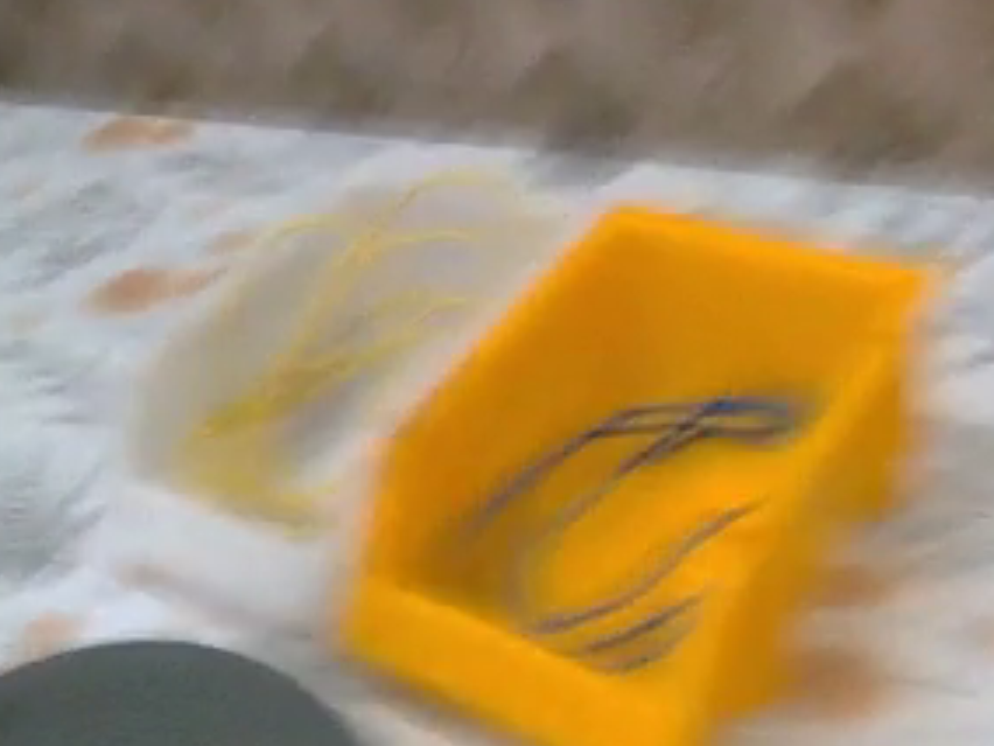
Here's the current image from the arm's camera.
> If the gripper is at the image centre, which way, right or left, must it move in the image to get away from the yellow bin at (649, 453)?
Left.
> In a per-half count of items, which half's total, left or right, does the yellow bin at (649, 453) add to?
Right.
